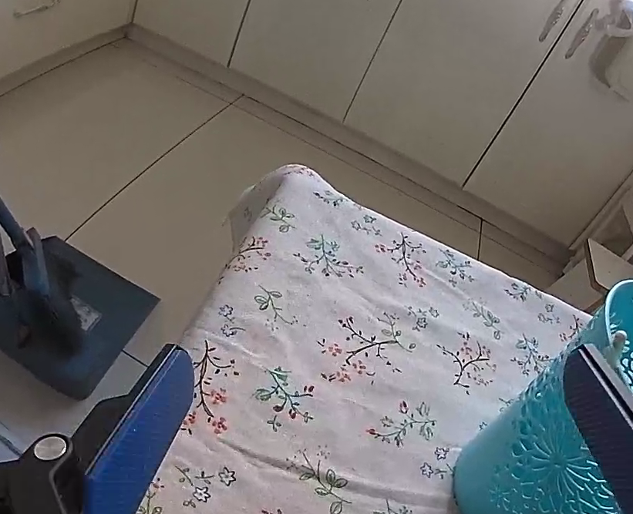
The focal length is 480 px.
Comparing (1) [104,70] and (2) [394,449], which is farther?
(1) [104,70]

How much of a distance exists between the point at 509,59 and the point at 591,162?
13.98 inches

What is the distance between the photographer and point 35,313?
576 millimetres

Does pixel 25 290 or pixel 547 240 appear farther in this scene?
pixel 547 240

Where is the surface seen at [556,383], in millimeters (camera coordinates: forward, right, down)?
(214, 120, 67)

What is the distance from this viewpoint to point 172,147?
1089 mm

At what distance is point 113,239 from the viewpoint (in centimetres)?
86.5

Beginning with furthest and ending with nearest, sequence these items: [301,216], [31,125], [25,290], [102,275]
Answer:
[31,125] > [102,275] > [25,290] > [301,216]

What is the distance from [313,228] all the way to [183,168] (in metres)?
0.748

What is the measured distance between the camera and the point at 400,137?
1.236 metres

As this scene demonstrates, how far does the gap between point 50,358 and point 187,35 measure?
102.3 centimetres

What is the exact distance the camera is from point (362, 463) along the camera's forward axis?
27.5 cm

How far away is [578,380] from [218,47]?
53.24 inches

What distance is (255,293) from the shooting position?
332 mm

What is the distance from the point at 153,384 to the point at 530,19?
1.129 meters

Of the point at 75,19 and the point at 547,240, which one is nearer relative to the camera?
the point at 75,19

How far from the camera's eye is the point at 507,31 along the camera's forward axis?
95.7 centimetres

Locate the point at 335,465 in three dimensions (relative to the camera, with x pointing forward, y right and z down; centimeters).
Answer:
(26.8, 0.8, 12.6)

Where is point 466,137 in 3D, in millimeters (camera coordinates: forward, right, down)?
(1167, 388, -311)

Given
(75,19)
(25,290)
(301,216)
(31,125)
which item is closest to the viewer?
(301,216)

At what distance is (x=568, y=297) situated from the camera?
0.949 m

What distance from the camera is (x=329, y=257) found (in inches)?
15.14

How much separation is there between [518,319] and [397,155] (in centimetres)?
92.4
